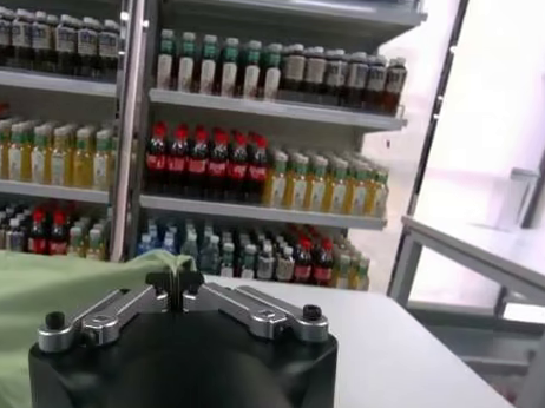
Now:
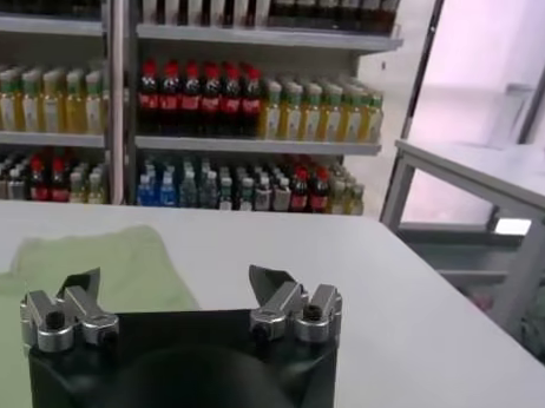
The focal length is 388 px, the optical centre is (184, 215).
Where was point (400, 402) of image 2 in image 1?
out of view
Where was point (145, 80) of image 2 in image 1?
[154, 141]
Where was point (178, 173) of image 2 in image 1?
[180, 235]
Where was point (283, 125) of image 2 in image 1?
[289, 194]
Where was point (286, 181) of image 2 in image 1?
[289, 250]
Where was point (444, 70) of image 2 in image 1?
[448, 152]
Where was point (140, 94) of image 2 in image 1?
[148, 154]
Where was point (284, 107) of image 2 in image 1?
[290, 177]
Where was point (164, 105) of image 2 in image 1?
[171, 166]
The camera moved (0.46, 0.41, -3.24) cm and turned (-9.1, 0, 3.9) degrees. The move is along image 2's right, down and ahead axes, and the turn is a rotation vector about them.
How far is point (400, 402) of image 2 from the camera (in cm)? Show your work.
Match in image 1: out of view, so can't triangulate
Estimated depth ≈ 29.1 cm
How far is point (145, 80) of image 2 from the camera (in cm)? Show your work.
Match in image 1: (154, 141)
Lens distortion: small
With the camera's turn undone = (154, 141) rotated by (9.1, 0, -3.9) degrees = (145, 77)
Parallax in y = 77 - 80 = -3 px, too small to triangulate
Estimated depth ≈ 127.9 cm
